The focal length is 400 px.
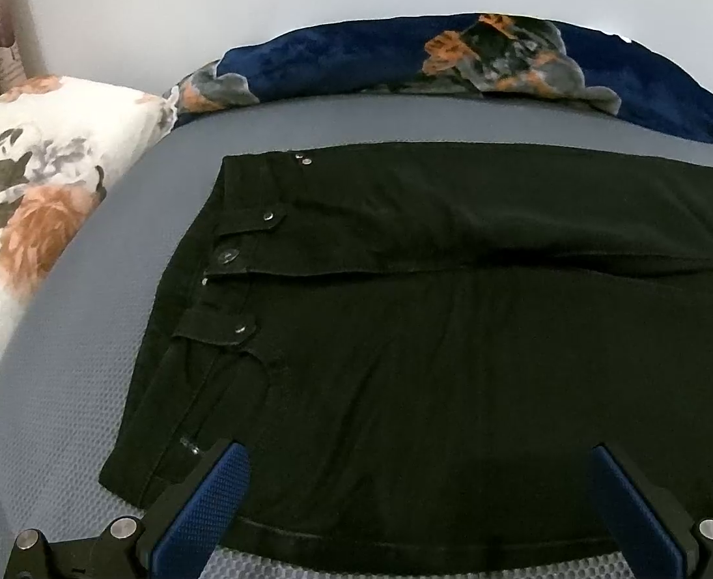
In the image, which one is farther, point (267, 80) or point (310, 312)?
point (267, 80)

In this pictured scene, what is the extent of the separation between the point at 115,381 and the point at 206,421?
10.2 centimetres

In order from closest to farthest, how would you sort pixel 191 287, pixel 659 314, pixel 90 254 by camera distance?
pixel 659 314
pixel 191 287
pixel 90 254

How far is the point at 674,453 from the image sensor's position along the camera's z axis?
16.2 centimetres

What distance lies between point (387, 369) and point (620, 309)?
0.168 meters

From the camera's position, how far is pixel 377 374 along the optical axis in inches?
8.88

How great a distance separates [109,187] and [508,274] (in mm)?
506

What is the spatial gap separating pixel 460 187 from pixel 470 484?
0.250m

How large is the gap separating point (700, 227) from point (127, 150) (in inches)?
28.02

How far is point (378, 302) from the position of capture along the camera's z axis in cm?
26.1

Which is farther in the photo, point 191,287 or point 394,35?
point 394,35

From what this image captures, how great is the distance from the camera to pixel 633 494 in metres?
0.067

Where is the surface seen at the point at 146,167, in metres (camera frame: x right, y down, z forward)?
(-0.296, -0.173, 0.486)

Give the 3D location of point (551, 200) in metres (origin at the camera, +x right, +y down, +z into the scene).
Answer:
(0.169, -0.083, 0.320)

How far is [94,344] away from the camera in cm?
28.2

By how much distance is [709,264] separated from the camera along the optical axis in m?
0.252

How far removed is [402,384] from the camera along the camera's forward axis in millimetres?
219

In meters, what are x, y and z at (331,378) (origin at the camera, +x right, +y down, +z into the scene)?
(-0.015, 0.051, 0.226)

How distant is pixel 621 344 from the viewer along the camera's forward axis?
8.52 inches

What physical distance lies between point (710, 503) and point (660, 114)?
527mm

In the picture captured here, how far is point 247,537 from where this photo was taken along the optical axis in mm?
169

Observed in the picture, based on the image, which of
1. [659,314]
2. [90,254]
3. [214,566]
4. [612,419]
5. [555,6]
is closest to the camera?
[214,566]

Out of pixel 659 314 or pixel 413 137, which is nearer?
pixel 659 314
